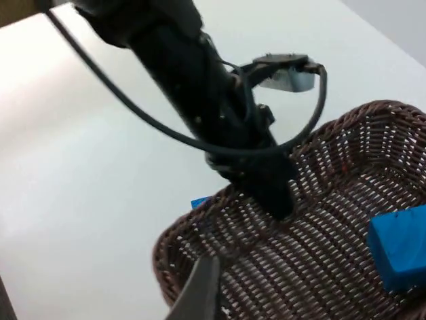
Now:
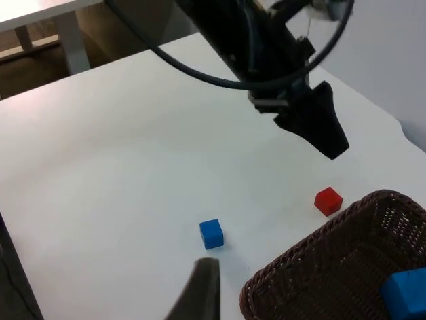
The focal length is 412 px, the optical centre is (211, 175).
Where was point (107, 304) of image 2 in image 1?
[86, 296]
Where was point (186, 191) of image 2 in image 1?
[179, 161]
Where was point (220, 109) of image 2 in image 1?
hidden
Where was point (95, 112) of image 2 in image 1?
[74, 62]
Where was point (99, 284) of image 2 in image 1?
[77, 273]
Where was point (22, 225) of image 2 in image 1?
out of view
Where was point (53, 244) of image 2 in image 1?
[25, 225]
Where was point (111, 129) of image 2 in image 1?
[92, 83]
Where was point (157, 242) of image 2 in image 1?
[144, 222]
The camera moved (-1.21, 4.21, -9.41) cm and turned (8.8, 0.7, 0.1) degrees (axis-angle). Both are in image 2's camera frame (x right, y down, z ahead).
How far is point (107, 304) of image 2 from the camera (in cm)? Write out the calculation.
Match in image 1: (86, 296)
Lens distortion: small
With the camera's turn undone = (86, 296) rotated by (-8.8, -0.7, -0.1) degrees = (73, 369)
Shift in y = 369 - 304 = 65 px
Pixels from centre = 369 - 175 = 194 px
Depth = (focal length * move down - pixels from centre * move ahead) / shift = (412 * 4.21 - 194 * (-9.41)) / 65 = (1734.52 - (-1825.54)) / 65 = 3560.06 / 65 = 54.8 cm
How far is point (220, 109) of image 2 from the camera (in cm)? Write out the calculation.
Match in image 1: hidden, so can't triangulate
Depth ~ 80.7 cm
